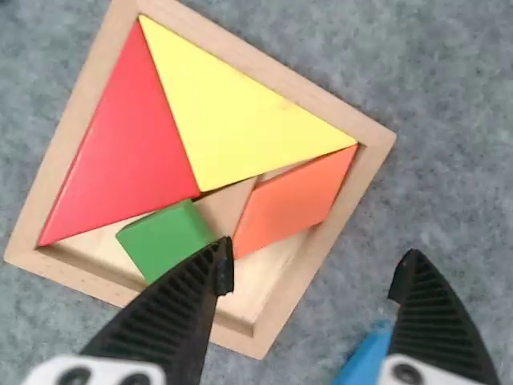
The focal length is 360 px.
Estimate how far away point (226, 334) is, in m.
0.17
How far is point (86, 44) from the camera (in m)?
0.14
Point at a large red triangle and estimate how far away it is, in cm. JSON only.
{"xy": [121, 168], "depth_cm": 14.3}
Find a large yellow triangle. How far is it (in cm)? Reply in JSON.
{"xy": [232, 121], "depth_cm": 14.4}
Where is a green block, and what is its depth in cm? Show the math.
Position in the image: (164, 236)
Edges: (131, 259), (199, 213)
Apparent size = sqrt((199 - 131)^2 + (259 - 213)^2) = 82 px
True size: about 3.5 cm
Depth = focal length * true size / apparent size = 360 * 3.5 / 82 = 15.4 cm
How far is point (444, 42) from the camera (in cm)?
15.6
